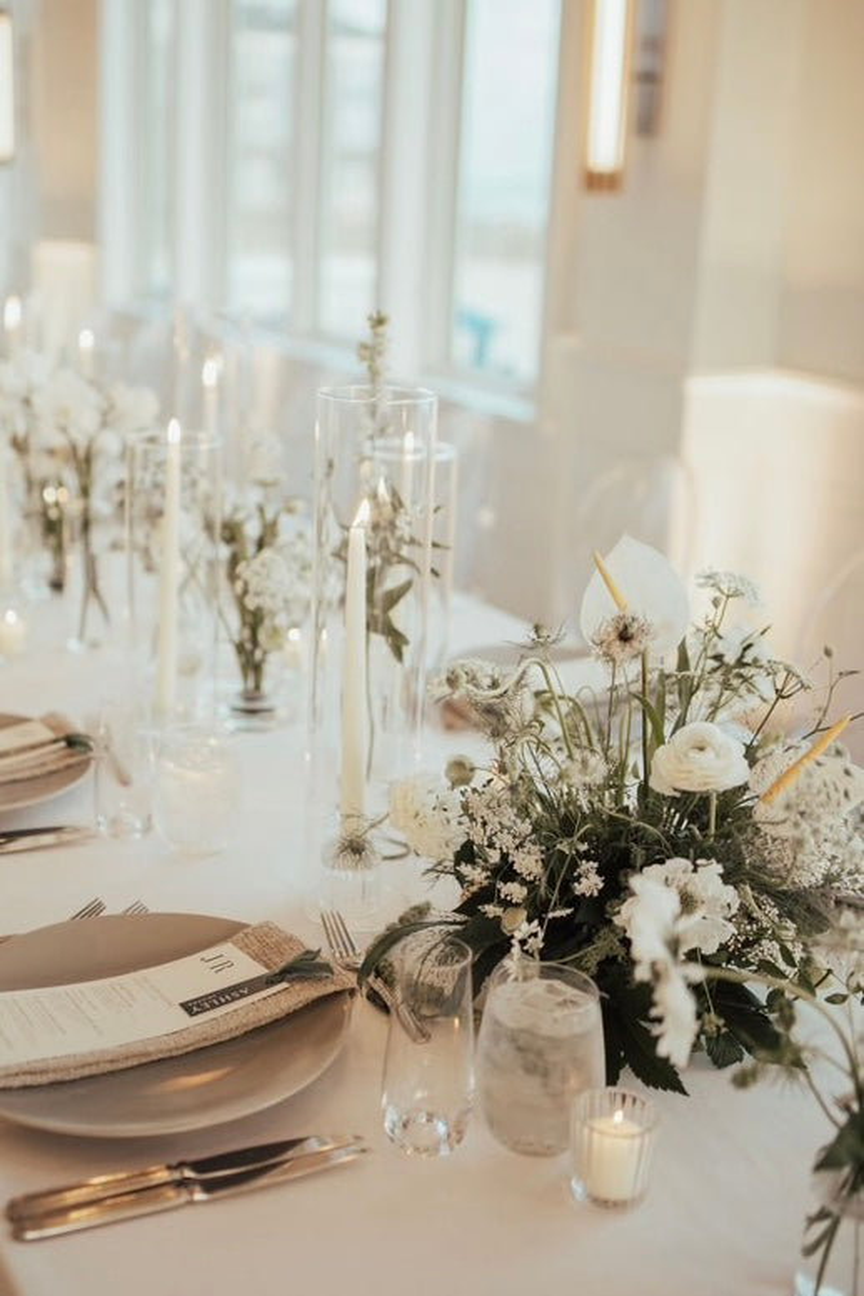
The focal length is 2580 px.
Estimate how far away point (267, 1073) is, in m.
1.532
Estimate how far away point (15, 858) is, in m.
1.873
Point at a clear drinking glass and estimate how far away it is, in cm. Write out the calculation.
Position in the image: (431, 1048)
Edges: (424, 1155), (437, 936)
Apparent size = sqrt((437 - 424)^2 + (1155 - 936)^2) = 219 px
Actual size: about 12.6 cm
Depth = focal length * actual size / apparent size = 2580 * 12.6 / 219 = 148.4 cm
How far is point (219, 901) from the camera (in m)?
1.806
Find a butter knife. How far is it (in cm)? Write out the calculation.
Position in the image: (179, 1193)
Edges: (12, 1233), (366, 1150)
Apparent size = sqrt((366 - 12)^2 + (1233 - 1150)^2) = 364 px
Actual size: about 20.3 cm
Depth = focal length * actual size / apparent size = 2580 * 20.3 / 364 = 143.9 cm
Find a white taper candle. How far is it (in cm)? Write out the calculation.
Position in the image: (169, 576)
Edges: (165, 716), (175, 419)
Apparent size = sqrt((175 - 165)^2 + (716 - 419)^2) = 297 px
Actual size: about 23.5 cm
Depth = focal length * actual size / apparent size = 2580 * 23.5 / 297 = 204.1 cm
